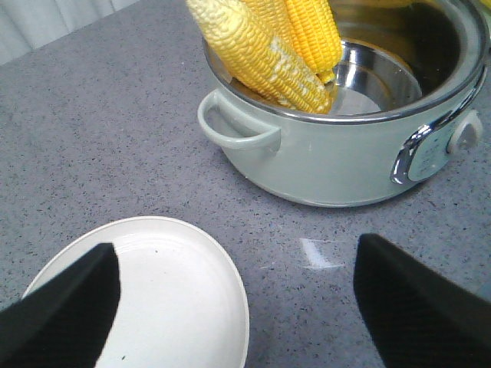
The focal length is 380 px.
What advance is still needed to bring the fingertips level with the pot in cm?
29.2cm
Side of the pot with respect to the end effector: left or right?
right
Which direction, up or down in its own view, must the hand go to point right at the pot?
up
